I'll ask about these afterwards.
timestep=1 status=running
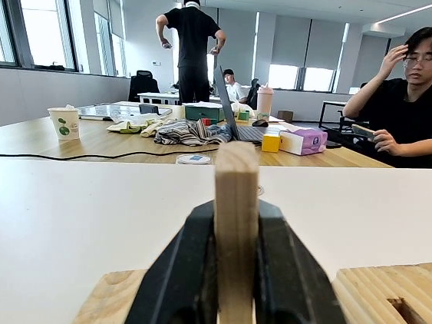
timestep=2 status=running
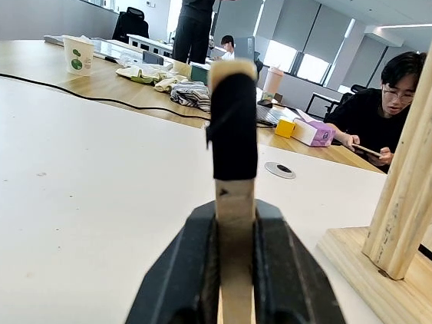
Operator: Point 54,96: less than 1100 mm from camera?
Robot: Yes.
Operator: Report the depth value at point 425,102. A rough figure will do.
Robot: It's 158 mm away.
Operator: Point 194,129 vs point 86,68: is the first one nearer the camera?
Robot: Yes.
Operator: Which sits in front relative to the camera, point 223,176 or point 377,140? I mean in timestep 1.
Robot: Point 223,176, I think.
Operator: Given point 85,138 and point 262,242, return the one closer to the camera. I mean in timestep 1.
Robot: Point 262,242, it seems.
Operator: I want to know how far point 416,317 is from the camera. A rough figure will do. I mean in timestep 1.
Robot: I'd say 111 mm.
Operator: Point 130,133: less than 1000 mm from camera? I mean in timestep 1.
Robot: Yes.
